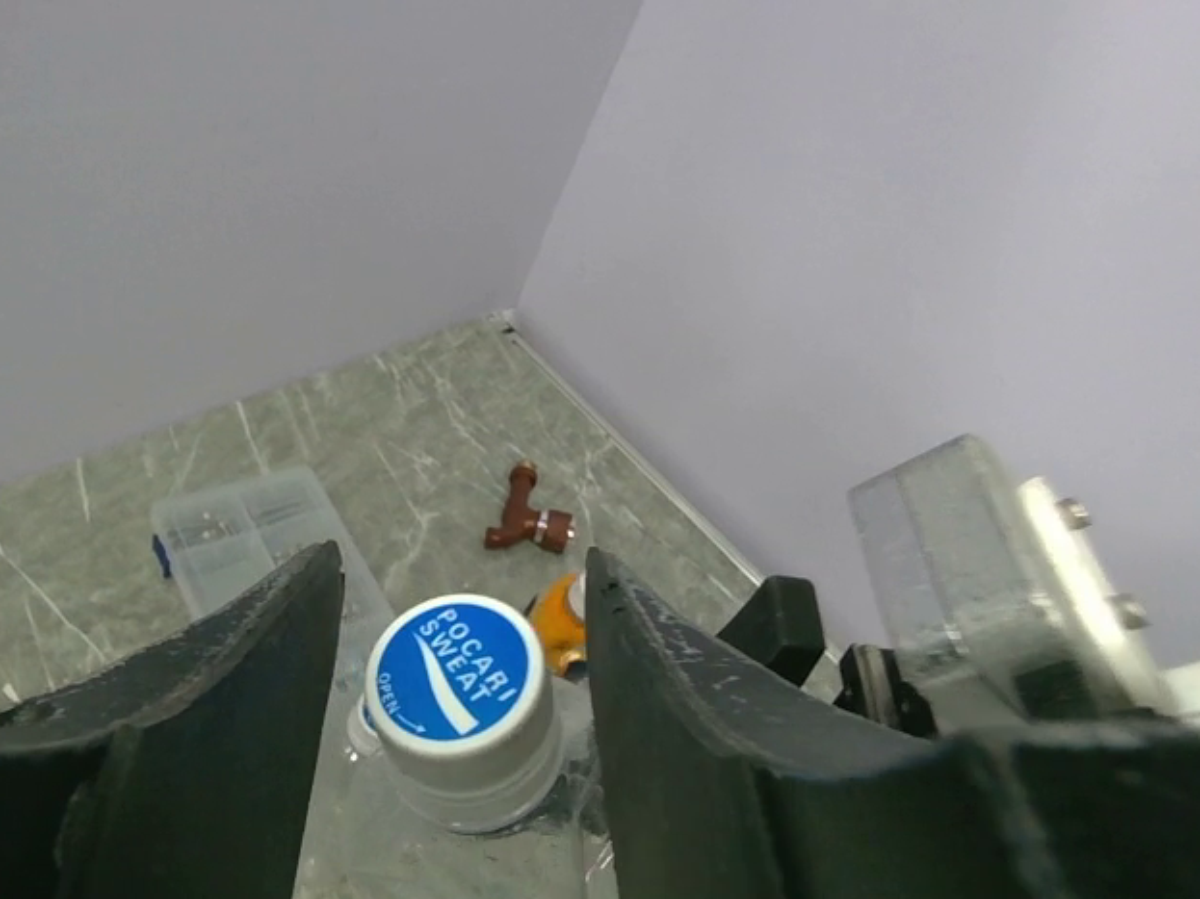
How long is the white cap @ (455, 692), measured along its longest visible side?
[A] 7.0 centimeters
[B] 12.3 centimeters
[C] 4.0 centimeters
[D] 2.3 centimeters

[C] 4.0 centimeters

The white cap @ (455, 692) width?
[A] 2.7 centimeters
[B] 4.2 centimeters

[A] 2.7 centimeters

